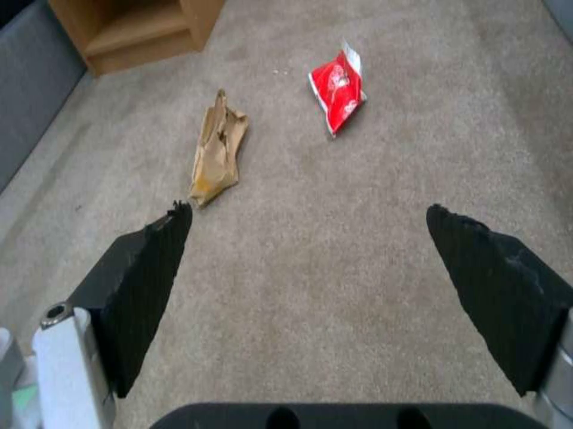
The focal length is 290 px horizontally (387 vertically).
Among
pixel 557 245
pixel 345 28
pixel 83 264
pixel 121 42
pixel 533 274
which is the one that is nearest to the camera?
pixel 533 274

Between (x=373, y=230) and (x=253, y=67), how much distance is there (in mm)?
480

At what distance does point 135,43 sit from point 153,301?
975mm

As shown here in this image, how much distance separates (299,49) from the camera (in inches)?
28.30

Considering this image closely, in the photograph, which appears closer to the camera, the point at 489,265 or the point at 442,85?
the point at 489,265

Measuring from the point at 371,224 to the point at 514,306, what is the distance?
13.46 inches

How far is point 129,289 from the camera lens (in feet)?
0.260

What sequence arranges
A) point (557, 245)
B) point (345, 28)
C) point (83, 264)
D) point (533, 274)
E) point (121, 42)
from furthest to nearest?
1. point (121, 42)
2. point (345, 28)
3. point (83, 264)
4. point (557, 245)
5. point (533, 274)

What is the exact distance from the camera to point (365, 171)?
1.541 ft

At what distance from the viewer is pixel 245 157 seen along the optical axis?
561 millimetres

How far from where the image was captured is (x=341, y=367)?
0.333 meters

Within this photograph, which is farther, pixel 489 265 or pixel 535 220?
pixel 535 220

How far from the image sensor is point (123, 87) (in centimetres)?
86.3

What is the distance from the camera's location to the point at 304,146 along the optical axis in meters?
0.535

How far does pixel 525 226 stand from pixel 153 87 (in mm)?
862

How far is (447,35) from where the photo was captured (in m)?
0.599

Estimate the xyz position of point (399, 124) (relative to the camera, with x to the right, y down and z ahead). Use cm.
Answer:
(19.3, -11.8, 50.2)

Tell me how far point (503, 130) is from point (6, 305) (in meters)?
0.866

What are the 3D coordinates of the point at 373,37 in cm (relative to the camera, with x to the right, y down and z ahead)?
(19.5, -30.5, 66.1)

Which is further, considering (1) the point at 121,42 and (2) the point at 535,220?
(1) the point at 121,42

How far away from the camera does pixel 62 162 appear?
730 mm

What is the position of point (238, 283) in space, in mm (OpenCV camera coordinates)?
(-72, 74, 424)

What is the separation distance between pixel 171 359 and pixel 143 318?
348mm
